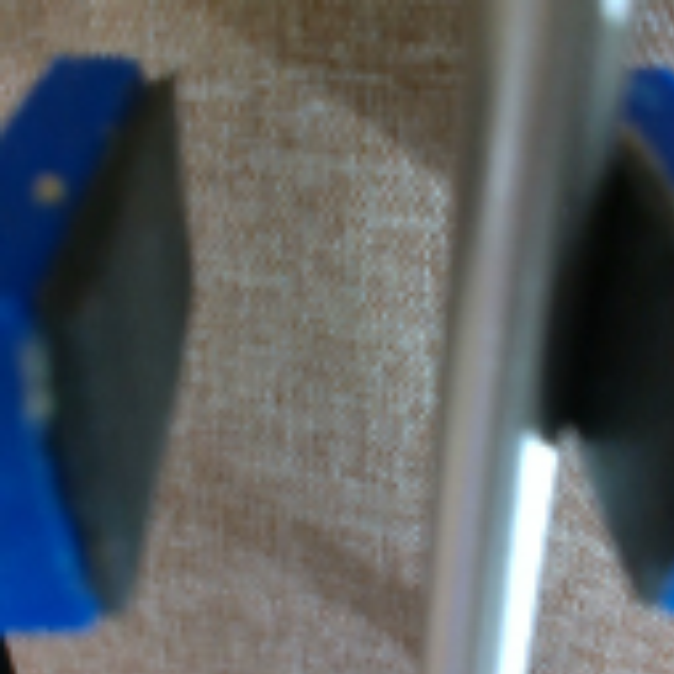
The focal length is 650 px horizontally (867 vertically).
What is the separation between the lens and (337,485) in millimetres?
102

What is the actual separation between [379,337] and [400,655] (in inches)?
1.80

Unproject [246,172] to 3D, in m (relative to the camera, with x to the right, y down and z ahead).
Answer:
(-0.012, -0.016, 0.088)

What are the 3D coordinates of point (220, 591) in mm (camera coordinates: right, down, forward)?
(-21, 34, 117)

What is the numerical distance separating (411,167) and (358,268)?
0.013m

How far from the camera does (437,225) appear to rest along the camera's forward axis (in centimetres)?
8.3

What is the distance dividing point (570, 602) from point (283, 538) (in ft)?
0.148

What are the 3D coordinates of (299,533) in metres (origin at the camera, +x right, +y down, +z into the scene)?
(-0.006, 0.024, 0.108)

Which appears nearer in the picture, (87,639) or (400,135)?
(400,135)

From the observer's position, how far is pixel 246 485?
0.107 m

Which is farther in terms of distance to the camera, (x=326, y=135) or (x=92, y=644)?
(x=92, y=644)

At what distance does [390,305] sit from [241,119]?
2.7cm

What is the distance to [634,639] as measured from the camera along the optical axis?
0.318ft

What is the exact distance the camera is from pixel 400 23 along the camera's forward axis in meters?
0.077

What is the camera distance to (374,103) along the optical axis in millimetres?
81

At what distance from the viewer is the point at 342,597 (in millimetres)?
111

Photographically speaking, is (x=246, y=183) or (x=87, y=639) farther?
(x=87, y=639)

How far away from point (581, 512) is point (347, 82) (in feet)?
0.179

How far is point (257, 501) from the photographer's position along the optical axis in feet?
0.353

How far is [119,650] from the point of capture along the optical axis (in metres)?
0.130
